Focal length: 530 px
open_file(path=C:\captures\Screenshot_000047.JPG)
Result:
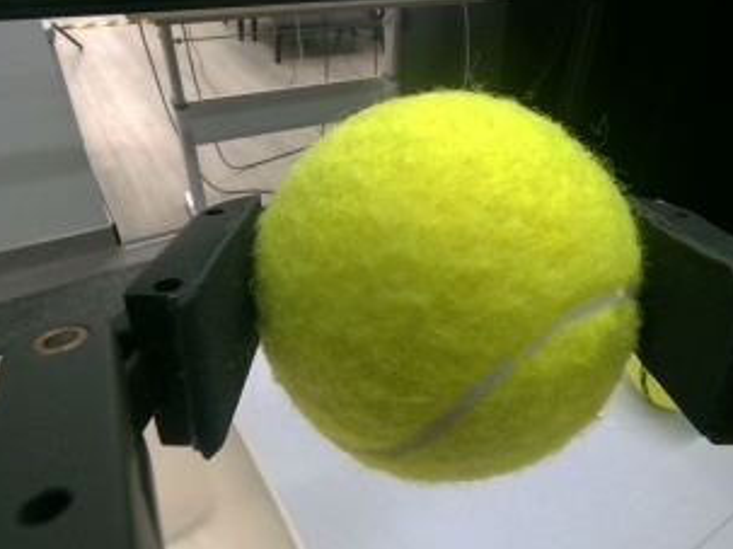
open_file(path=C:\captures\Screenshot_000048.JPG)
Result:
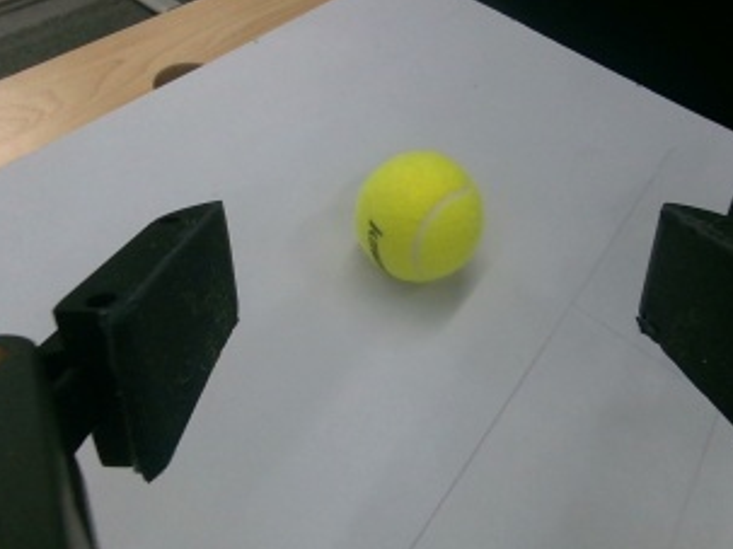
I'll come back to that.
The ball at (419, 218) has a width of 6.2 centimetres.
